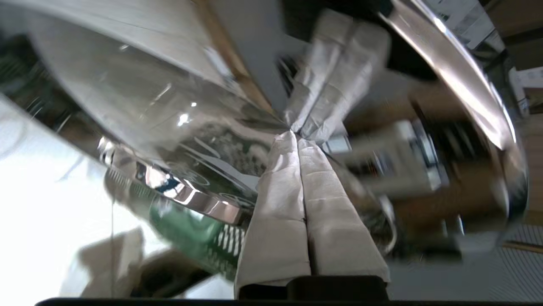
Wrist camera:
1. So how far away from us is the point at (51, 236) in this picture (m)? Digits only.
0.688
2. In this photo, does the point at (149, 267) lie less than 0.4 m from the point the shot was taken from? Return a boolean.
false
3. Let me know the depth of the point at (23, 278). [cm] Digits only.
64.9
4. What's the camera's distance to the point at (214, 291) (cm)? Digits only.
71.7
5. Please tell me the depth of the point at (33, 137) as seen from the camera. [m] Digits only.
0.681
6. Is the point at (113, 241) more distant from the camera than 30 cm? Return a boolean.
true
